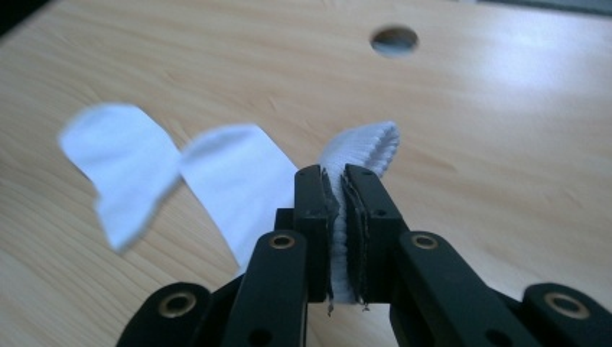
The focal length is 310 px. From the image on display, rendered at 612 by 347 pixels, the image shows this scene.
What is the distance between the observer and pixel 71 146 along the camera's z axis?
0.33m

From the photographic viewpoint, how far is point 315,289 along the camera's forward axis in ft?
0.25

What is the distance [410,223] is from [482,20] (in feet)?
0.81

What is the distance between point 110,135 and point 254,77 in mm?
165

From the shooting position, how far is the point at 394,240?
7.5cm

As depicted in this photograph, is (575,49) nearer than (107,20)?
Yes

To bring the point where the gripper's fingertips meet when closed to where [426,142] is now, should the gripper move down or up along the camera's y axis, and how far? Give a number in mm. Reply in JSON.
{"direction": "up", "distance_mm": 33}

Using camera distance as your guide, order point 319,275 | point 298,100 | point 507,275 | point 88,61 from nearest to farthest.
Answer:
1. point 319,275
2. point 507,275
3. point 298,100
4. point 88,61

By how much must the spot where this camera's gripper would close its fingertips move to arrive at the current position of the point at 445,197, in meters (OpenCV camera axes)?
(0.099, 0.012, 0.129)

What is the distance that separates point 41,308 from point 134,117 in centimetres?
19.2

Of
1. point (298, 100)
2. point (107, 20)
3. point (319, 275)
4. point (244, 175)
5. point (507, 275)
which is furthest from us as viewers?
point (107, 20)

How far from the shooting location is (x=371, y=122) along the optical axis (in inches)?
11.31

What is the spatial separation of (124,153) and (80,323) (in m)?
0.15

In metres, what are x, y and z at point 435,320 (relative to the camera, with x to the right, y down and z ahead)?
(0.022, 0.025, 0.053)

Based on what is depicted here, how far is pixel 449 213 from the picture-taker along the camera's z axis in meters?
0.23

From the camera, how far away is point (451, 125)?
0.894ft

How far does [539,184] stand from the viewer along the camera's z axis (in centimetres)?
23.5

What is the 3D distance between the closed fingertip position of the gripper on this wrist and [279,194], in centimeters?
15.5

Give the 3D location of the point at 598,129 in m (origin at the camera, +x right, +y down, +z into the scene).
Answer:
(0.234, -0.035, 0.250)

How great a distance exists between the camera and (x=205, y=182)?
0.924ft

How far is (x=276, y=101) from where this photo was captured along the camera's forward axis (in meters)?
0.32

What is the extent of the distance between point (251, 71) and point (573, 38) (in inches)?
12.63

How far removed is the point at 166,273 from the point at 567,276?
0.28 meters

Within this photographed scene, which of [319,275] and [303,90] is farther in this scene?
[303,90]

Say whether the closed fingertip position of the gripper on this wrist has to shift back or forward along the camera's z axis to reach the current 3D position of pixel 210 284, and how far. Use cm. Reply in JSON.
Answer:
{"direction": "forward", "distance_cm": 12.3}

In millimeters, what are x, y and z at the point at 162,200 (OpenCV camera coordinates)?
(-128, 24, 280)

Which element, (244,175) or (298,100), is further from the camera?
(298,100)
